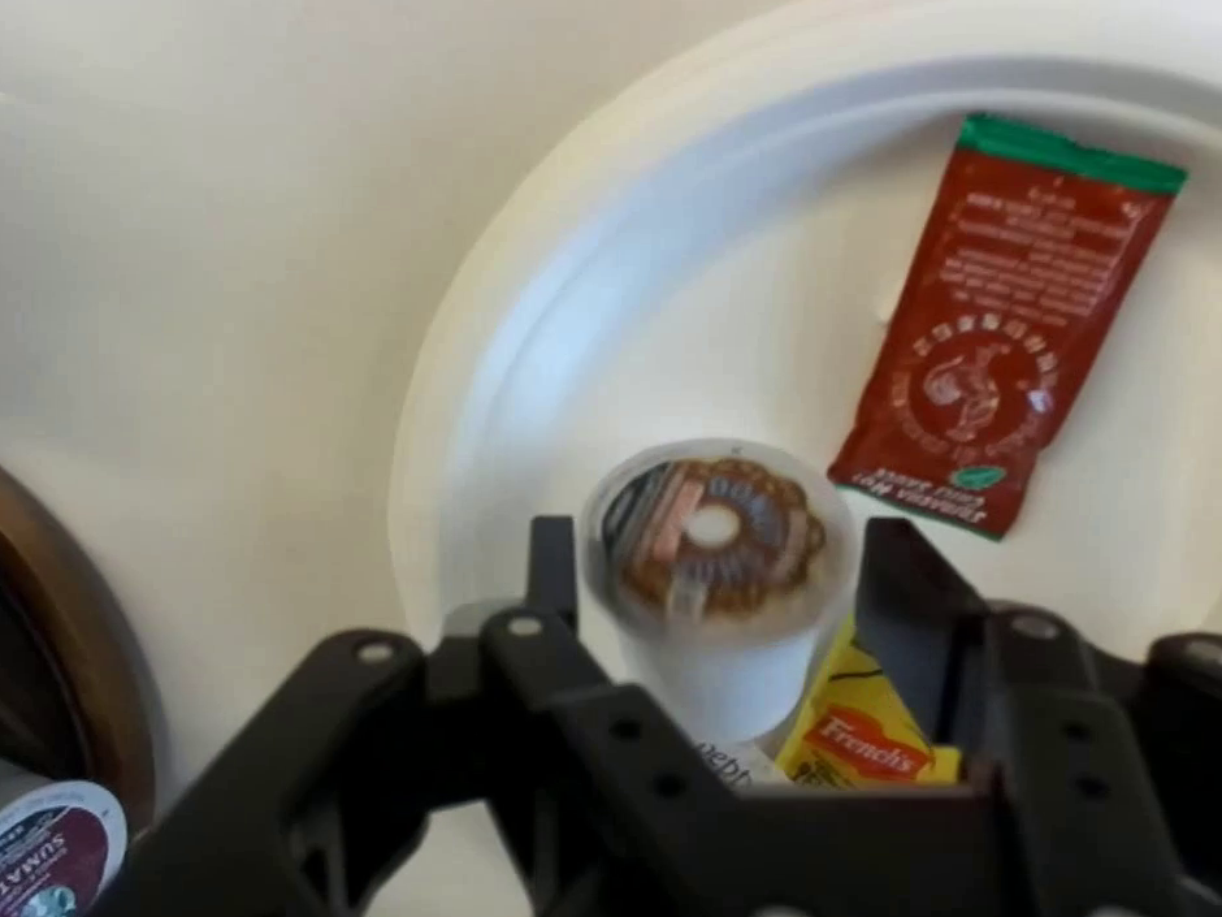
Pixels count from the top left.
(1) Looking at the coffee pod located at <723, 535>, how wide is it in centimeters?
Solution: Approximately 4.4 centimeters.
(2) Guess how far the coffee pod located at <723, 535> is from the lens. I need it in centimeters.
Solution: 16.3 centimeters from the camera.
